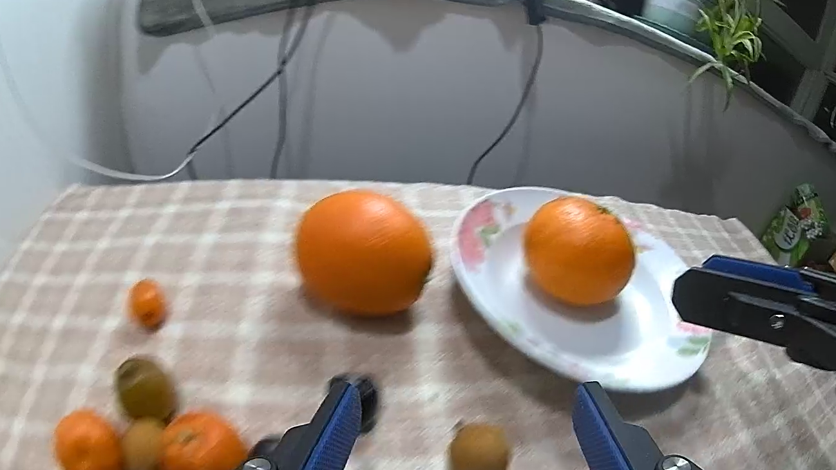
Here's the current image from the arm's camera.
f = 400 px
### One statement says the large orange located at 579,251 is right of the image centre; another says it is left. Which should be accepted, the second or the first?
the first

### Sliding the white floral plate located at 643,354 straight sideways out of the frame, which way is the longer trip, right or left?
left

